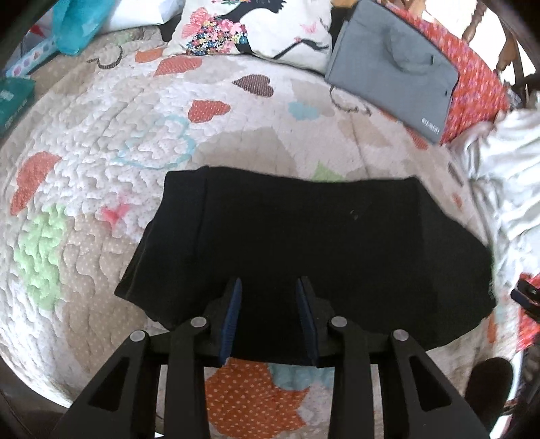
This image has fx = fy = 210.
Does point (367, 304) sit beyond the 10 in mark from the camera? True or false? False
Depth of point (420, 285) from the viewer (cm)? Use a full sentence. The range from the camera to point (420, 285) is 16.5 cm.
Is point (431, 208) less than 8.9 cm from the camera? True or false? False
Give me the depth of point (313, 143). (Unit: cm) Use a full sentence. In camera coordinates, point (313, 143) has a depth of 25.1 cm.
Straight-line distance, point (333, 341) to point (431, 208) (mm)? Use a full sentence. Taking depth into account, point (333, 341) and point (431, 208) are 253 mm apart.
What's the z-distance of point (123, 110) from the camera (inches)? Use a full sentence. The depth of point (123, 110) is 7.8 in.
